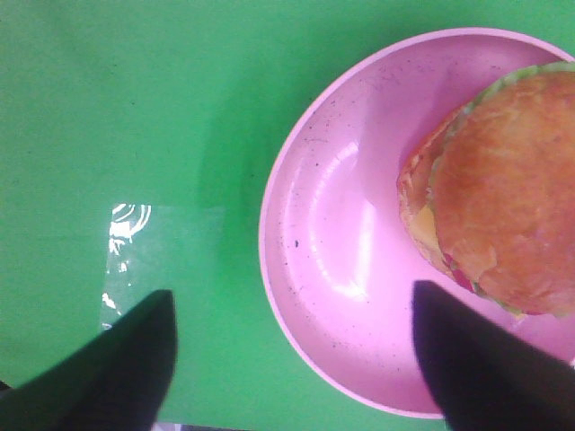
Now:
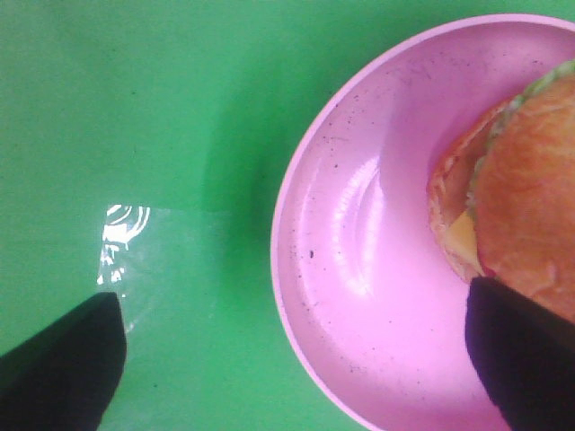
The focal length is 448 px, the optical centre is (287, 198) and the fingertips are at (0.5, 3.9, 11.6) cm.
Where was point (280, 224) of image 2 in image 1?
[267, 217]
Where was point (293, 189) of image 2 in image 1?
[278, 186]
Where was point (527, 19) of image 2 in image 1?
[481, 33]
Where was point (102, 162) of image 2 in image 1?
[107, 165]
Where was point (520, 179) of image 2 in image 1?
[467, 176]
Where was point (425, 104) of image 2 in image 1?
[395, 108]
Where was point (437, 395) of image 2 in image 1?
[410, 366]
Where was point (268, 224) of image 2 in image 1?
[256, 218]
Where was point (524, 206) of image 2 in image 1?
[469, 199]
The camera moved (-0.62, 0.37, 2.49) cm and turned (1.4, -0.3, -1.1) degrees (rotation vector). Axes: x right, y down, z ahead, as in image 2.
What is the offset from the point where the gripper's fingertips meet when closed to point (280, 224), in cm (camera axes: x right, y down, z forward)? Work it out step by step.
Match in image 1: (267, 217)
Lens distortion: small, but the parallax is too slight for a reliable depth
Estimated depth ~ 19.5 cm
Right of the camera = (x - centre x) * depth / focal length = (280 - 287) * 19.5 / 448 = -0.3 cm
Down from the camera = (y - centre y) * depth / focal length = (224 - 198) * 19.5 / 448 = 1.1 cm
Offset = (right, down, depth) - fingertips = (-0.3, 1.1, 19.5) - (0.5, 3.9, 11.6) = (-0.8, -2.8, 7.9) cm
If I closed now, would that point be between the fingertips? no
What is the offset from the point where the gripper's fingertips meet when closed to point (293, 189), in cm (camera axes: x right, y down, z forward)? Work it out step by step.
Match in image 1: (278, 186)
Lens distortion: small
Without the rotation = (278, 186) rotated by (-1.4, 0.3, 1.1) degrees = (280, 197)
Shift in x = 280 - 293 = -13 px
Pixels from centre = 280 - 287 = -7 px
Depth = (focal length * move right - pixels from centre * move ahead) / shift = (448 * (-0.62) - (-7) * 2.49) / (-13) = (-277.76 - (-17.43)) / (-13) = -260.33 / (-13) = 20.0 cm
Right of the camera = (x - centre x) * depth / focal length = (293 - 287) * 20.0 / 448 = 0.3 cm
Down from the camera = (y - centre y) * depth / focal length = (189 - 198) * 20.0 / 448 = -0.4 cm
Offset = (right, down, depth) - fingertips = (0.3, -0.4, 20.0) - (0.5, 3.9, 11.6) = (-0.2, -4.3, 8.4) cm
If I closed now, would that point be between the fingertips? no
